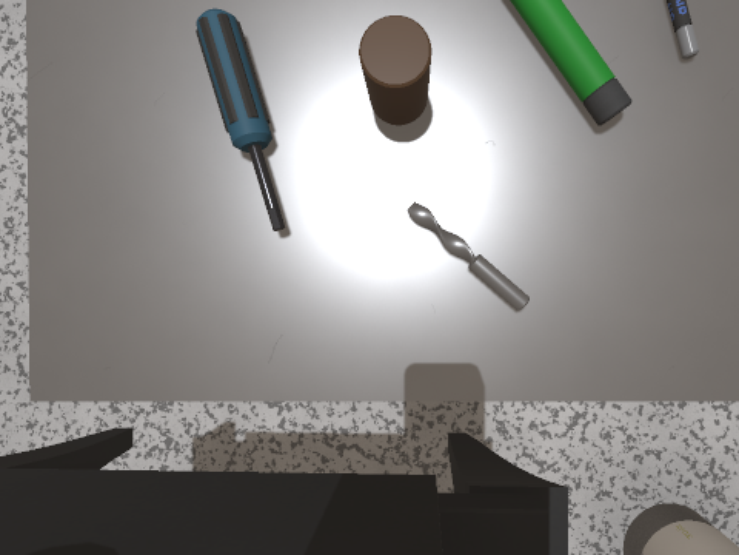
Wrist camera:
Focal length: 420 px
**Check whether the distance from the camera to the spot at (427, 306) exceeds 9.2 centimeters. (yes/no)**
Yes

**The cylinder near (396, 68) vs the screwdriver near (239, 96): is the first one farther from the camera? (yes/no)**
No

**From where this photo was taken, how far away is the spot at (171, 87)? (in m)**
Around 0.223 meters.

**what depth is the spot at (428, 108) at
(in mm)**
Estimated at 209 millimeters.

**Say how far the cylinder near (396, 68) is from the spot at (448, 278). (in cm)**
Roughly 9.7 centimeters.

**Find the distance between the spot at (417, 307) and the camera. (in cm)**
Approximately 21.1 centimeters.

